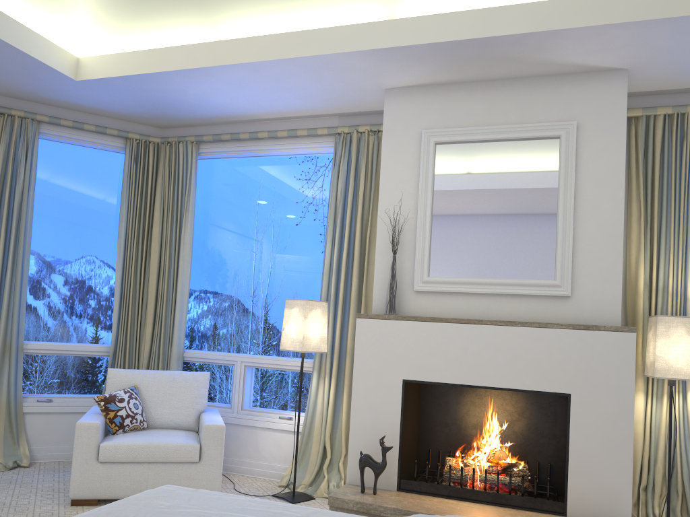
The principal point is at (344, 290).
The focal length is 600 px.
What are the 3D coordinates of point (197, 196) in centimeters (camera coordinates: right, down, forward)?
(-112, -71, 453)

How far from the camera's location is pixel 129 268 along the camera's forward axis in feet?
14.5

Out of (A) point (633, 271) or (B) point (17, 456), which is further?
(B) point (17, 456)

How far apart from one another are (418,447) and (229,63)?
8.36 feet

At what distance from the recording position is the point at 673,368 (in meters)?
2.97

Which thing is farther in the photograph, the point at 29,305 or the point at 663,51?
the point at 29,305

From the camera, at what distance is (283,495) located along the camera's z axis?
11.9 feet

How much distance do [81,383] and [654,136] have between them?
4065mm

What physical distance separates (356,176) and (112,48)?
1.76 metres

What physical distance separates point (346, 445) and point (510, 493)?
3.59 feet

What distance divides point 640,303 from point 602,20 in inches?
58.8

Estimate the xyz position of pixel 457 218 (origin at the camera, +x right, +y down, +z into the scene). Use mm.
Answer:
(638, -408, 3375)

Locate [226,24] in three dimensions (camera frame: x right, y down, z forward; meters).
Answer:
(-0.69, -1.55, 3.48)

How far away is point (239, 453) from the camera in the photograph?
163 inches

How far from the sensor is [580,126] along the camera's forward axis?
126 inches

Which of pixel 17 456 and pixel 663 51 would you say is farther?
pixel 17 456

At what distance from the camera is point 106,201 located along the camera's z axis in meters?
4.46

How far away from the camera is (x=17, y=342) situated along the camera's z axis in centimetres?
406

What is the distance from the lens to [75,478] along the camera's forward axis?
3.20 m

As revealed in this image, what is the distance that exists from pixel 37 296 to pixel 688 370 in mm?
4105

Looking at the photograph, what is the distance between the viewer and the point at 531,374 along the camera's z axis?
3083mm

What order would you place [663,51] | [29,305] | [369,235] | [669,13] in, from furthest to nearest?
[29,305] → [369,235] → [663,51] → [669,13]

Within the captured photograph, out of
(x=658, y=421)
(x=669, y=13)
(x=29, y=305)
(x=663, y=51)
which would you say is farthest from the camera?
(x=29, y=305)
